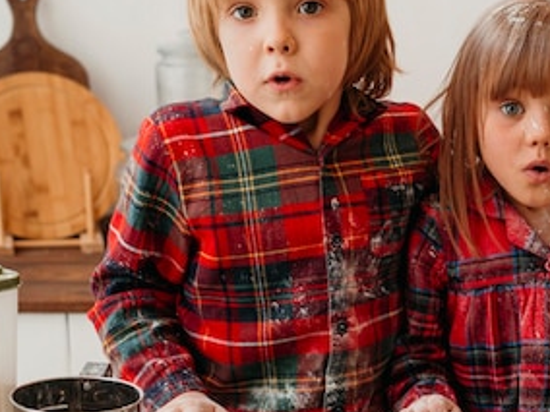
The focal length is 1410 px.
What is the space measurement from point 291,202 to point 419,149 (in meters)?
0.17

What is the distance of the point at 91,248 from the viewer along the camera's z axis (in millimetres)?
2520

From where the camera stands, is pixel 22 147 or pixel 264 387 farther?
pixel 22 147

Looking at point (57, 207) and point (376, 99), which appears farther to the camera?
point (57, 207)

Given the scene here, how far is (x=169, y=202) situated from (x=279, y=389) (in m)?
0.23

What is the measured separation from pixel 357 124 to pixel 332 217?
0.11m

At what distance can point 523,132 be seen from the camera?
140 centimetres

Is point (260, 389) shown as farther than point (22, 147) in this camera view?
No

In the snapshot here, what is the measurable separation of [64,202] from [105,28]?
1.18 feet

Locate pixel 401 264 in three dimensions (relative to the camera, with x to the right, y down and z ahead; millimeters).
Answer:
(138, 64, 1534)

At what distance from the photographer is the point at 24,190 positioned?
2554 millimetres

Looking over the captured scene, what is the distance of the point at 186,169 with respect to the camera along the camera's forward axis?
1485mm

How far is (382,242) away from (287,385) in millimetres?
184

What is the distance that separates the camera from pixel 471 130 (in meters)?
1.47

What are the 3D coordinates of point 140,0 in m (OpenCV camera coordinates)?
(-0.25, -0.39, 2.68)

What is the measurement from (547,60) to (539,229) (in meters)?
0.20

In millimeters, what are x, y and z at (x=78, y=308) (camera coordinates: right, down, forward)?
(-312, 163, 2283)

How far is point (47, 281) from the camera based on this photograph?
2379 millimetres

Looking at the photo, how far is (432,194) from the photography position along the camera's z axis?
1.54 meters

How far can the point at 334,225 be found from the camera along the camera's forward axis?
4.90 feet

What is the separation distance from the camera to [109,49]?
2.70 metres
